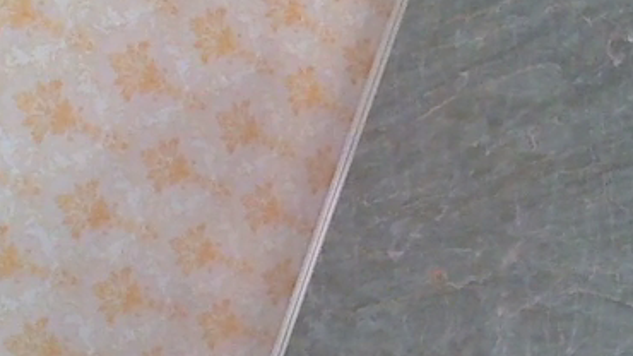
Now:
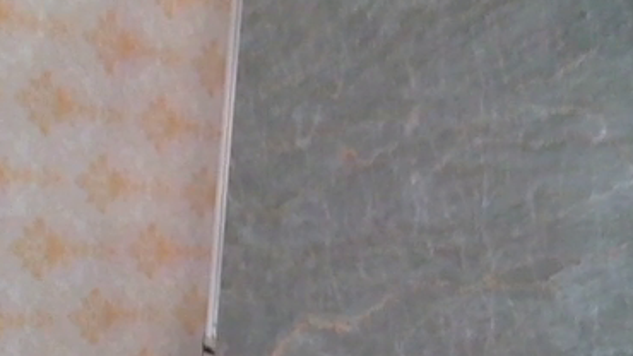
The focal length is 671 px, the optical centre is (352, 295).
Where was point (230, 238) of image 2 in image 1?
[299, 329]
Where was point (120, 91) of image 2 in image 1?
[234, 171]
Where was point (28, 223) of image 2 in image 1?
[117, 269]
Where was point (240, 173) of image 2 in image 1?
[325, 270]
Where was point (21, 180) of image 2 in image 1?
[123, 228]
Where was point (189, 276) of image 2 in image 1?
out of view
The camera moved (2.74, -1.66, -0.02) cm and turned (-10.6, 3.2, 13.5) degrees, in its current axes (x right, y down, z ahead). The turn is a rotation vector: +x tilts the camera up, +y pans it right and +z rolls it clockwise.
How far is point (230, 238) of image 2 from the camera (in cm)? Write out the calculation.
Same point in image 1: (299, 329)
Lens distortion: small
Corrected for the turn = (299, 329) rotated by (10.6, -3.2, -13.5) degrees = (256, 221)
Shift in x = 256 - 230 = 26 px
Pixels from centre = 256 - 352 = -96 px
Depth = (focal length · move right - pixels from centre · move ahead) / shift = (671 · 2.74 - (-96) · (-0.02)) / 26 = (1838.54 - 1.92) / 26 = 1836.62 / 26 = 70.6 cm
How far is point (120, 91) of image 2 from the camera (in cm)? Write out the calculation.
Same point in image 1: (234, 171)
Lens distortion: small
Corrected for the turn = (234, 171) rotated by (10.6, -3.2, -13.5) degrees = (146, 74)
Shift in x = 146 - 120 = 26 px
Pixels from centre = 146 - 352 = -206 px
Depth = (focal length · move right - pixels from centre · move ahead) / shift = (671 · 2.74 - (-206) · (-0.02)) / 26 = (1838.54 - 4.12) / 26 = 1834.42 / 26 = 70.6 cm
